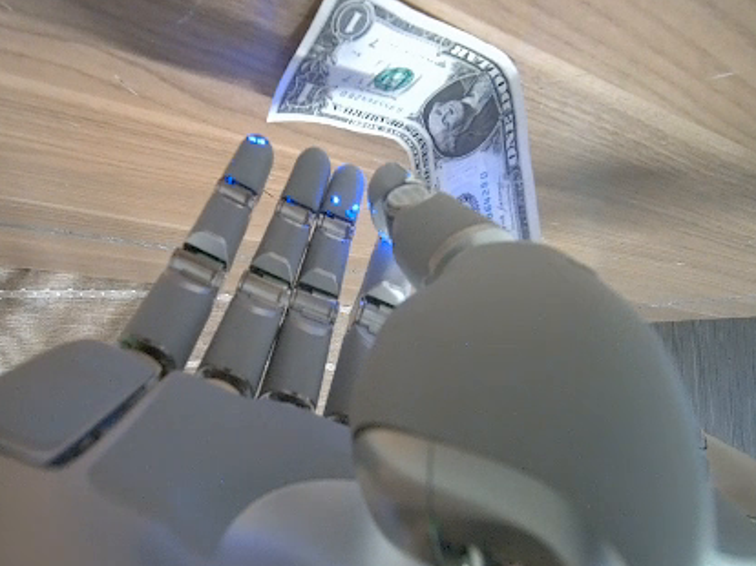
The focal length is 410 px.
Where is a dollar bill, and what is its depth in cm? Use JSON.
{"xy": [391, 77], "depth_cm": 15.9}
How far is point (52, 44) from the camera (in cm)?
15.4
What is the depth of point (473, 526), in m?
0.050
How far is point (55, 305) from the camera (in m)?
0.630
